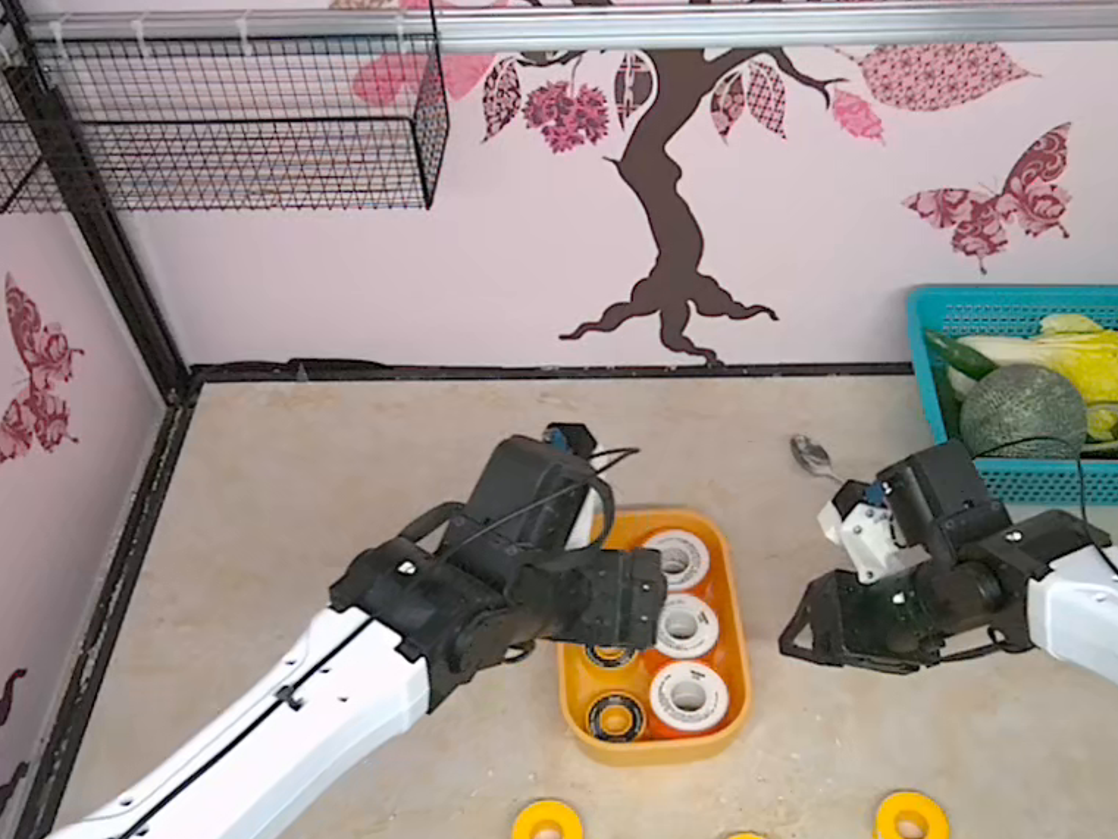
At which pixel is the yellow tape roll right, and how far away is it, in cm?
(911, 827), 88.8 cm
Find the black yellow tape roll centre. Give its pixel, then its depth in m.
(620, 716), 0.944 m
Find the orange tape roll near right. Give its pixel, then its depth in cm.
(685, 697), 92.9 cm
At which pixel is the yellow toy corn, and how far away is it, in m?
(1105, 366), 1.109 m
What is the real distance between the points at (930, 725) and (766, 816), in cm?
17.4
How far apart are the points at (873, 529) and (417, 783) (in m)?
0.449
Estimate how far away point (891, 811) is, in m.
0.884
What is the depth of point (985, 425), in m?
1.043
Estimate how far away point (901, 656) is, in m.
0.794
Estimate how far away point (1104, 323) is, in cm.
117.6
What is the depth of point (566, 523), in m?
0.625
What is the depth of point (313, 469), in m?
1.204
